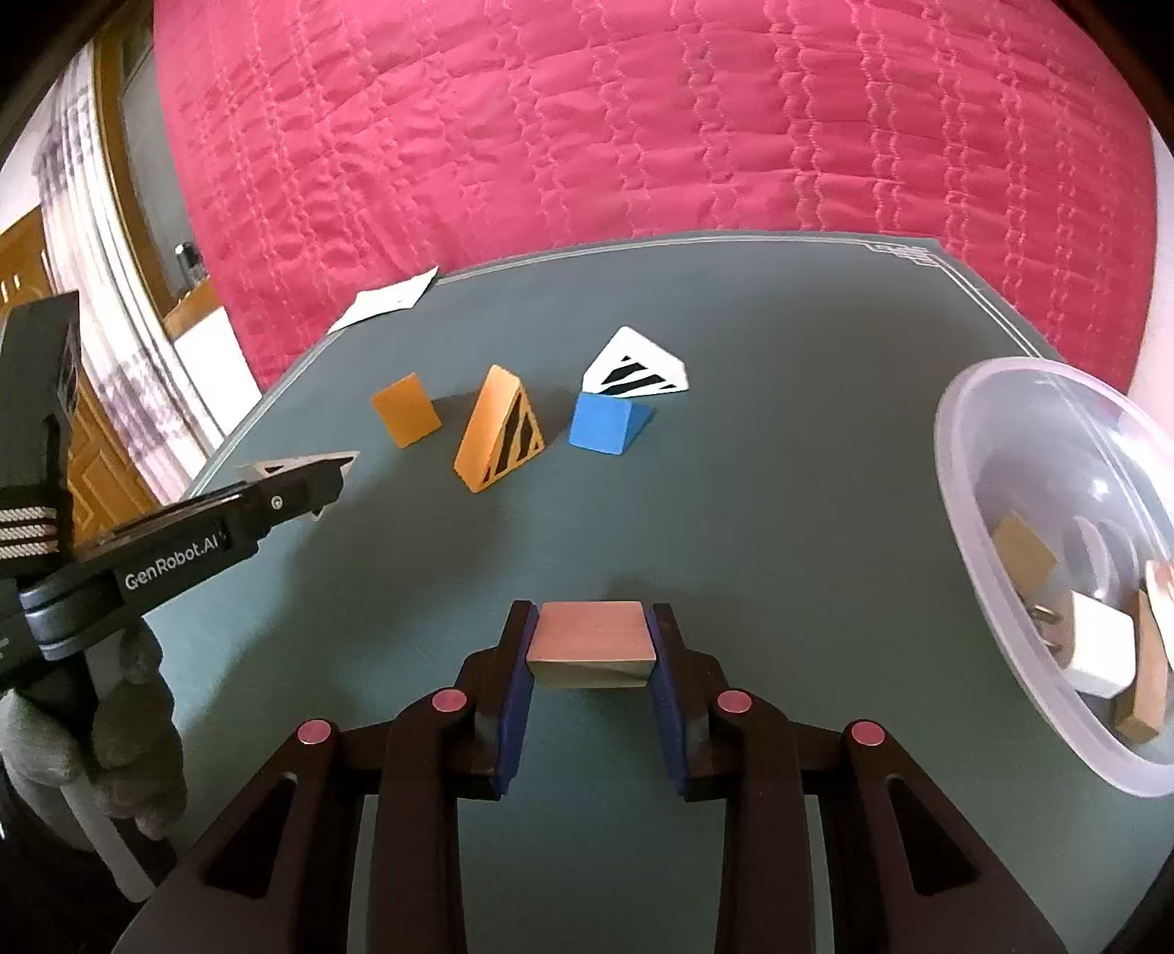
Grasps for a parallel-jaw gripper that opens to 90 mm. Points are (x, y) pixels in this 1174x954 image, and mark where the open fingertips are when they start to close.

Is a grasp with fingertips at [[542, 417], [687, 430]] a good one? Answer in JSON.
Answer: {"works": false, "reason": "blocked"}

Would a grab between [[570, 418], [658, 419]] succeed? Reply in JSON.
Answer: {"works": true}

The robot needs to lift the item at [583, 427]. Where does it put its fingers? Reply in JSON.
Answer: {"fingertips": [[572, 403], [663, 449]]}

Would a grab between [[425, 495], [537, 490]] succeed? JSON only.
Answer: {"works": false, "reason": "misses"}

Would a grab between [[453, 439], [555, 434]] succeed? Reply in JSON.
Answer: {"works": true}

